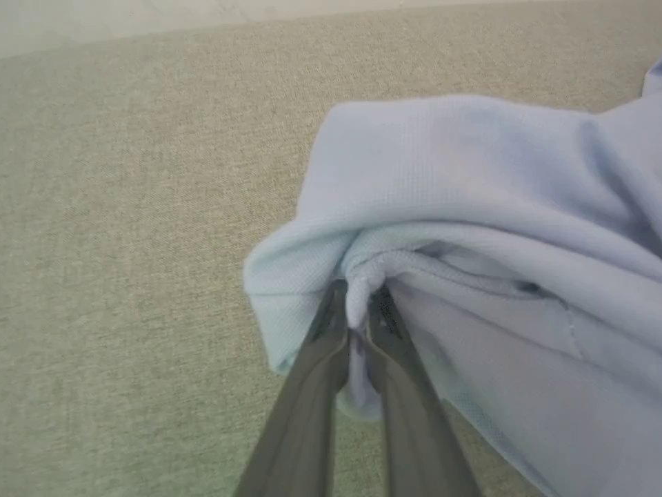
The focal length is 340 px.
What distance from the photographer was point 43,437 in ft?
0.434

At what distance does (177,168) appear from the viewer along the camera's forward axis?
190 millimetres

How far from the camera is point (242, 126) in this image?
203 mm

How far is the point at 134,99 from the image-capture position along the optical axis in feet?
0.739

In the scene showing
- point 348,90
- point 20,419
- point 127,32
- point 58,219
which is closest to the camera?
point 20,419

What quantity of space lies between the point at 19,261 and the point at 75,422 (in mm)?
86

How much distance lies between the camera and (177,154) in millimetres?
195

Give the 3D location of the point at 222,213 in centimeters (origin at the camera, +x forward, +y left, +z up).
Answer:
(17.2, 5.2, 1.7)

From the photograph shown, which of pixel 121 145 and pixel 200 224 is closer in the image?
pixel 200 224

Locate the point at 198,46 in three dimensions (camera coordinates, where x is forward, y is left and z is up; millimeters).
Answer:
(260, 100, 152)

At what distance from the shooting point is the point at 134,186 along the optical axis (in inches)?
7.30

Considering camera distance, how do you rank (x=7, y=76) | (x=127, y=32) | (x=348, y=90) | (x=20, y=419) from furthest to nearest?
(x=127, y=32) → (x=7, y=76) → (x=348, y=90) → (x=20, y=419)

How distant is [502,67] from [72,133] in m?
0.282

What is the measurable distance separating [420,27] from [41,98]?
274 mm

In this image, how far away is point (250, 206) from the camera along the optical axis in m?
0.173

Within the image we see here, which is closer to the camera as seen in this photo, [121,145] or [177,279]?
[177,279]

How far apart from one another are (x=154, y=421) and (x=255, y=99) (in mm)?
179

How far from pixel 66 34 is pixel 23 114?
0.709ft

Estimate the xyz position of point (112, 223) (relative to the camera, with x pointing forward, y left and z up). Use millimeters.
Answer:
(175, 106, 12)

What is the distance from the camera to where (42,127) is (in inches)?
8.60

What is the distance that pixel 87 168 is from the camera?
0.641 ft

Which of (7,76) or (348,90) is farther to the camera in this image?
(7,76)

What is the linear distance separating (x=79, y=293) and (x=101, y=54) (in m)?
0.207
